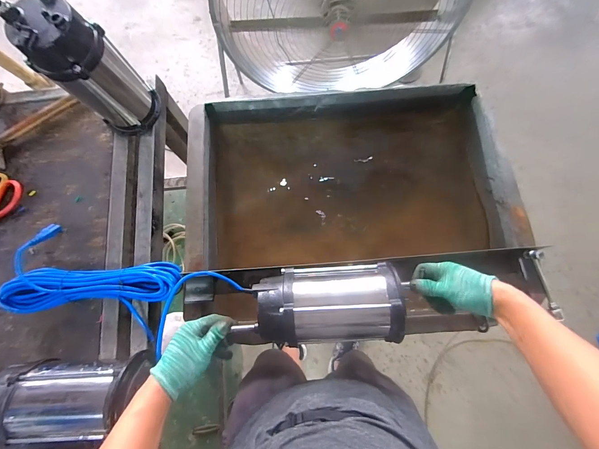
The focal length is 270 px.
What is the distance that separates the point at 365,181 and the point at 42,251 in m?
0.83

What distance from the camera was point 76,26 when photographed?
44.7 cm

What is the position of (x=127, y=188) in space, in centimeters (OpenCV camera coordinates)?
(-41.3, -8.6, 64.9)

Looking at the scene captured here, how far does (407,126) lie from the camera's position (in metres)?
0.75

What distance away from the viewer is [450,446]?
3.757ft

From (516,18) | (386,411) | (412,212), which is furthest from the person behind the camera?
(516,18)

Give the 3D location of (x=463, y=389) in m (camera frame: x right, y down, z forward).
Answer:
(0.764, 0.768, 1.255)

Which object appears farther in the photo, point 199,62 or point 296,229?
point 199,62

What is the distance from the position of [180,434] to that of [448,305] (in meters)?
1.33

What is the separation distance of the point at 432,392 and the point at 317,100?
129.9cm

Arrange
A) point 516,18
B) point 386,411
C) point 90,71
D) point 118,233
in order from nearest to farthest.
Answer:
point 386,411
point 90,71
point 118,233
point 516,18

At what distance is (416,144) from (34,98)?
39.58 inches

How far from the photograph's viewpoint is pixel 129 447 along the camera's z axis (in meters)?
0.33

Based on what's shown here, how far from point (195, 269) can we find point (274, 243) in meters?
0.28

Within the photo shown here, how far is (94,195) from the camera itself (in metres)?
0.64

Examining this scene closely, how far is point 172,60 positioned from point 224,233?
54.65 inches

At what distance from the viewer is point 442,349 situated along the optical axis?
4.088 feet

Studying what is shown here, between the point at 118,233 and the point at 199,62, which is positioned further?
the point at 199,62

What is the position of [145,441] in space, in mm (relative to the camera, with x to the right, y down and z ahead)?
(-197, 277, 346)

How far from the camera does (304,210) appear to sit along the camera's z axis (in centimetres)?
82.6

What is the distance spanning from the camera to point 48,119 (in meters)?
0.68

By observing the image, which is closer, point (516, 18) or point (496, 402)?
point (496, 402)

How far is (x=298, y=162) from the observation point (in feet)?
2.66
